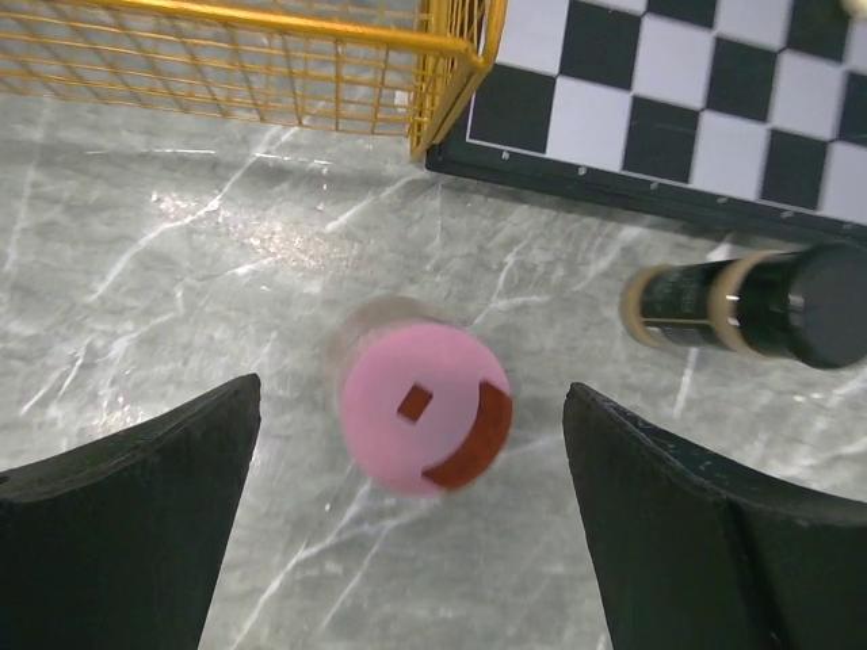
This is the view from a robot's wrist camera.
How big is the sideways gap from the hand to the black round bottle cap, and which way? Right by 127 mm
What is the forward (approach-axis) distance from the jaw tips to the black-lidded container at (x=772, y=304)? ~32 mm
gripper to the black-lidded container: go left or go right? Right
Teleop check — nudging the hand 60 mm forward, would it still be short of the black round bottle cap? No
